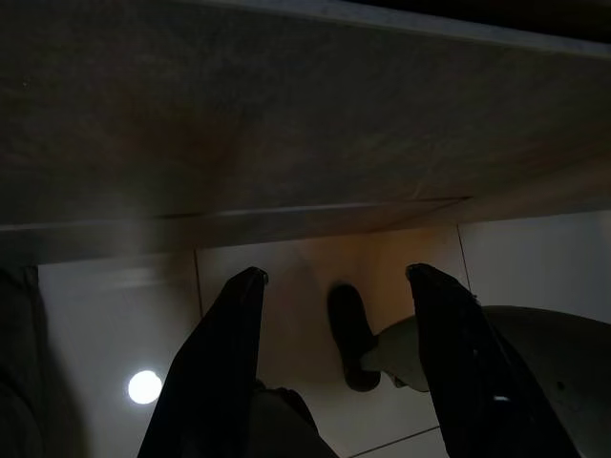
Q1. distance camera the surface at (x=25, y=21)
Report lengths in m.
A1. 0.104

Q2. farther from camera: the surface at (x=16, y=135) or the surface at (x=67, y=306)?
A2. surface at (x=67, y=306)

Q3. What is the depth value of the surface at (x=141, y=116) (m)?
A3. 0.166

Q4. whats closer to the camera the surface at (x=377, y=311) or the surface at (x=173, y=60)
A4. surface at (x=173, y=60)

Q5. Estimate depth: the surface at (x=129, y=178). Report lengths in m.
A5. 0.238

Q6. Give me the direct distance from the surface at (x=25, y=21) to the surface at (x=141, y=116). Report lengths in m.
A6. 0.063

